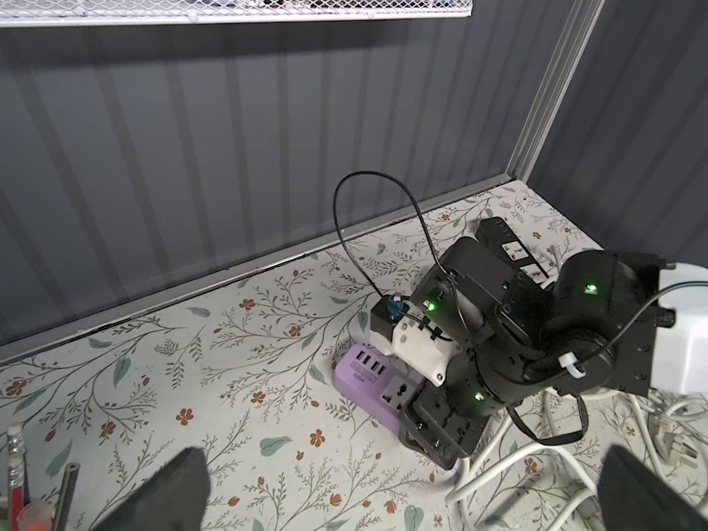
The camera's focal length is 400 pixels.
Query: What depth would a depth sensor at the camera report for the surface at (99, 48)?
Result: roughly 37.0 cm
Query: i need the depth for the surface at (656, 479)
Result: roughly 7.2 cm
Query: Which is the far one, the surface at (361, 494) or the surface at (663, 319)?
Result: the surface at (361, 494)
